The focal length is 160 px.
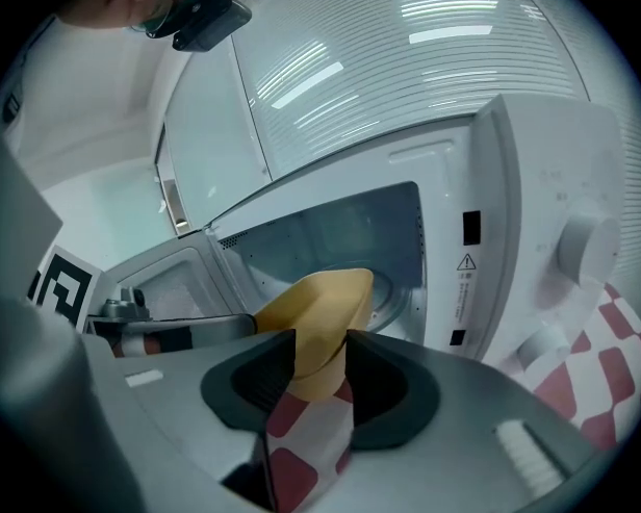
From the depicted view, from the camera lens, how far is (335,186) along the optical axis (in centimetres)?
11.2

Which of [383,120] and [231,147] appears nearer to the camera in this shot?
[383,120]

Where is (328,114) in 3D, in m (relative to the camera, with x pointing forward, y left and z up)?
(0.363, -0.020, 0.412)

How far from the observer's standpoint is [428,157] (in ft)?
0.245

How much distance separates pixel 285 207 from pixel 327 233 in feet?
0.996

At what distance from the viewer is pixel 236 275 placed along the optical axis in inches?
10.39

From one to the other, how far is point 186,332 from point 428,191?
19.6 cm

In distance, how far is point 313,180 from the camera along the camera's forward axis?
0.118m

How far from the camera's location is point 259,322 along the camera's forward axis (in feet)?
0.499

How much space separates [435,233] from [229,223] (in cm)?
23.4

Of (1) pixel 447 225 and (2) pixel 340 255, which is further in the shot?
(2) pixel 340 255

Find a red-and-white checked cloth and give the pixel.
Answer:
(605,378)

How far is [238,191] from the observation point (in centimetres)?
67.9

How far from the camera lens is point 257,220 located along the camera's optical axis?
0.170 meters

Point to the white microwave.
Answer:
(532, 180)

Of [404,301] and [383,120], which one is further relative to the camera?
[383,120]

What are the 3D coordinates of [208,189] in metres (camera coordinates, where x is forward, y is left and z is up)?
(0.818, 0.699, 0.412)

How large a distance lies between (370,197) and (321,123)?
0.287 m

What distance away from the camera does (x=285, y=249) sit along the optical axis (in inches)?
15.37
